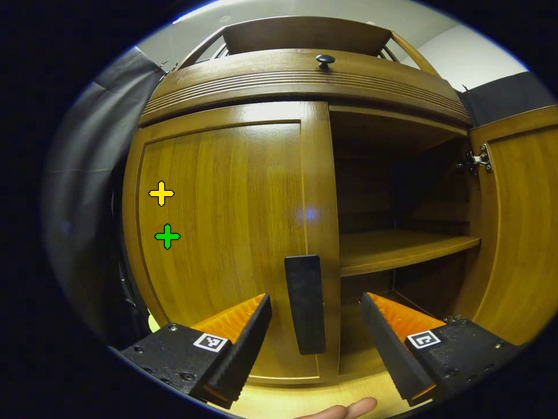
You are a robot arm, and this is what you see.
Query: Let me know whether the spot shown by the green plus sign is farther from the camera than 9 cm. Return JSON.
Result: {"answer": true}
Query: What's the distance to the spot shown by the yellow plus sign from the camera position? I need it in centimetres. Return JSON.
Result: {"answer_cm": 18.1}
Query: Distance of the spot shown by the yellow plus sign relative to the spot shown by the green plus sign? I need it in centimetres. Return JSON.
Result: {"answer_cm": 5.4}
